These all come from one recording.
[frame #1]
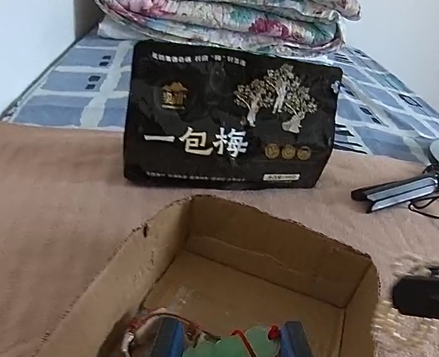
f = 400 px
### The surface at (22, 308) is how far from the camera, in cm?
The depth at the surface at (22, 308) is 26.6 centimetres.

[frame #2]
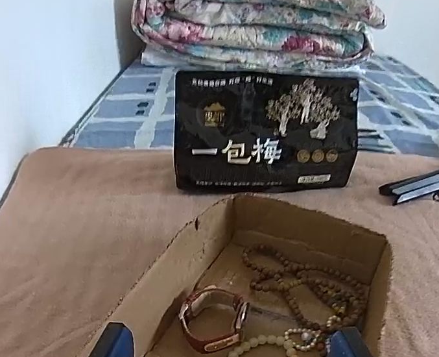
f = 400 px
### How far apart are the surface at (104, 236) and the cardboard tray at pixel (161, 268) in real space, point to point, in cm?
The straight-line distance between the surface at (104, 236) and the cardboard tray at pixel (161, 268) is 14.1 centimetres.

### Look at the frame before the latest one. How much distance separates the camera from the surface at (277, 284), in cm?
By my estimate, the surface at (277, 284) is 32.8 centimetres from the camera.

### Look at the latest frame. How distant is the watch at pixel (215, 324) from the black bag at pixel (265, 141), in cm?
The distance from the black bag at pixel (265, 141) to the watch at pixel (215, 324) is 24.5 centimetres.

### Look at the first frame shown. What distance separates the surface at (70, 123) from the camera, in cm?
Along the camera's viewing axis, the surface at (70, 123) is 55.9 centimetres out.

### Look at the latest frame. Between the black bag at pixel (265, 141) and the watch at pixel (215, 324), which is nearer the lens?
The watch at pixel (215, 324) and the black bag at pixel (265, 141) differ in depth, and the closer of them is the watch.

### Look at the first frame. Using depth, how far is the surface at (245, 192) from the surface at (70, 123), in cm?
The estimated distance from the surface at (70, 123) to the surface at (245, 192) is 28.7 centimetres.

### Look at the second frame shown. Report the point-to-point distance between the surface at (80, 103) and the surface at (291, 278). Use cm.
The distance from the surface at (80, 103) to the surface at (291, 278) is 61.8 centimetres.

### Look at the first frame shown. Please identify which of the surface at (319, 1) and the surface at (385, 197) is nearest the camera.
Comparing the surface at (319, 1) and the surface at (385, 197), the smaller distance from the camera belongs to the surface at (385, 197).

